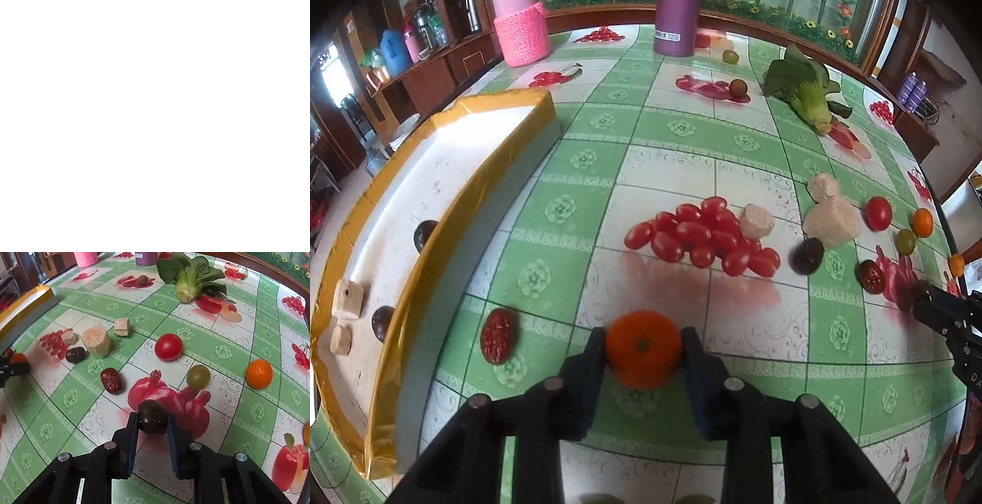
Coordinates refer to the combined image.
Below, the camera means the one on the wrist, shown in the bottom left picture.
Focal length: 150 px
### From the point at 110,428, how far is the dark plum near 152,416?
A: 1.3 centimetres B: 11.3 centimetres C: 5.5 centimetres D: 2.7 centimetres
C

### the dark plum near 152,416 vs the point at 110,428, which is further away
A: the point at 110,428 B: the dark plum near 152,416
A

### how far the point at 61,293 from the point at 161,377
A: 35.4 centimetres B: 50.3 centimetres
A

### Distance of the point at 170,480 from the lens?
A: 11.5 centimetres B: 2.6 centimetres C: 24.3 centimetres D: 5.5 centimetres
A

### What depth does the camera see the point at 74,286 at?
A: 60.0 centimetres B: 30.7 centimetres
B

